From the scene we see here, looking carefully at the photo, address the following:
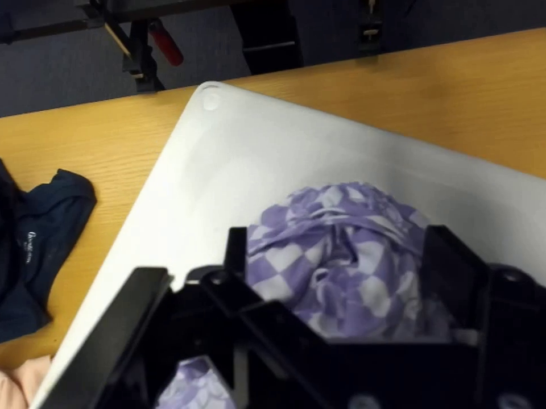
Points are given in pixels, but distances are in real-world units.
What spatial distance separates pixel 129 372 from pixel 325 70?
44.0 centimetres

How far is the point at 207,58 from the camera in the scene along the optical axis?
139.1cm

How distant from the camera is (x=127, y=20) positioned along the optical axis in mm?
432

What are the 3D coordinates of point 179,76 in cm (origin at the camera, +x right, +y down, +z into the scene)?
(-31.3, -42.8, 139.5)

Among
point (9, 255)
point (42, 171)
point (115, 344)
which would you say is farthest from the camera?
point (42, 171)

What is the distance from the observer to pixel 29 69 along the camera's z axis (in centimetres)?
157.4

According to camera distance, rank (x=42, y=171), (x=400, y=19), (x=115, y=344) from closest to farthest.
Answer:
(x=115, y=344)
(x=42, y=171)
(x=400, y=19)

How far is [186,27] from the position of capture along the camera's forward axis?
56.73 inches

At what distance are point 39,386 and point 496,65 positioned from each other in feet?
1.79

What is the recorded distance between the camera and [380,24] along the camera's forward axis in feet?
1.38

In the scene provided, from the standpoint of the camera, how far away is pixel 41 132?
530 millimetres

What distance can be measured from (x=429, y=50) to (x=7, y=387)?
530 millimetres

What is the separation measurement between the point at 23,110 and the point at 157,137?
4.362ft

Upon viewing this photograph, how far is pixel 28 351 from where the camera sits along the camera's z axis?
0.45 m

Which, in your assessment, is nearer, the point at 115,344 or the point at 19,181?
the point at 115,344

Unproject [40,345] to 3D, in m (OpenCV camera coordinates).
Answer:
(-0.252, 0.153, 0.449)

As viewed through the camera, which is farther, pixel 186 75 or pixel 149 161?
pixel 186 75

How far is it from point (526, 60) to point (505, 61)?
0.064 feet

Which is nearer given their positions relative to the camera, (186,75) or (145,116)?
(145,116)

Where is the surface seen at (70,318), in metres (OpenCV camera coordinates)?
(-0.220, 0.125, 0.451)

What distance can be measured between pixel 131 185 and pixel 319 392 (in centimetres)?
44.7

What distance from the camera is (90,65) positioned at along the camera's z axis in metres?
1.51

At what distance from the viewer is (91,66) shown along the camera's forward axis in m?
1.51
